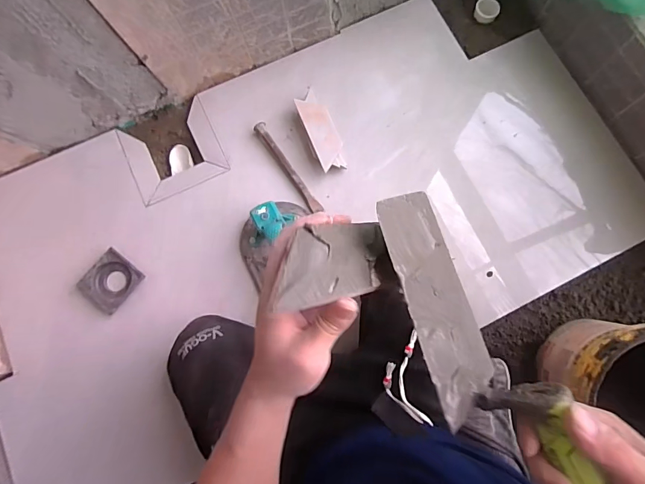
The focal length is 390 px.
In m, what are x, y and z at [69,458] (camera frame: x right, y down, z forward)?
(-0.449, 0.386, 0.757)

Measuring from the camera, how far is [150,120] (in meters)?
0.90

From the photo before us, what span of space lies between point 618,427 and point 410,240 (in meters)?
0.20

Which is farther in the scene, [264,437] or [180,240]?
[180,240]

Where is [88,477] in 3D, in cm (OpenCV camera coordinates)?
(-42.5, 43.0, 77.4)

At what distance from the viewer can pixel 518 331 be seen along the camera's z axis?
2.504ft

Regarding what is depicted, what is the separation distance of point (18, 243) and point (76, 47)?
16.90 inches

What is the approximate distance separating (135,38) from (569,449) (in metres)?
0.83

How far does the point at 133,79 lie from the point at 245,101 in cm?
21.8

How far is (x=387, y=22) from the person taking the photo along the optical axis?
895 millimetres

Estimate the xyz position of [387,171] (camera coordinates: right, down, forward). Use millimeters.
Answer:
(142, -153, 829)

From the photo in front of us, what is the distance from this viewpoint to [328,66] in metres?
0.87

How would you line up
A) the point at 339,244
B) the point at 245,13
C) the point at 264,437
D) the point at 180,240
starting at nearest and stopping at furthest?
the point at 339,244
the point at 264,437
the point at 245,13
the point at 180,240

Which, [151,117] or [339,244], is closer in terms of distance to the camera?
[339,244]

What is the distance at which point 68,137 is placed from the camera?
86.7 cm

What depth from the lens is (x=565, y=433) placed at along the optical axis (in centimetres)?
25.8

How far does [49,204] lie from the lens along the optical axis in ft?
2.82

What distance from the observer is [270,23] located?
0.80 meters

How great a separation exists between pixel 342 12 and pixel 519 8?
412 mm

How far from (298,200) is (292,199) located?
0.01m

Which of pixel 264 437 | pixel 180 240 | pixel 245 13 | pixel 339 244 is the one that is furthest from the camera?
pixel 180 240

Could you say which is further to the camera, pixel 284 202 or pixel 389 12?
pixel 389 12

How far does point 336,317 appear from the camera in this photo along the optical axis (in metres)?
0.29
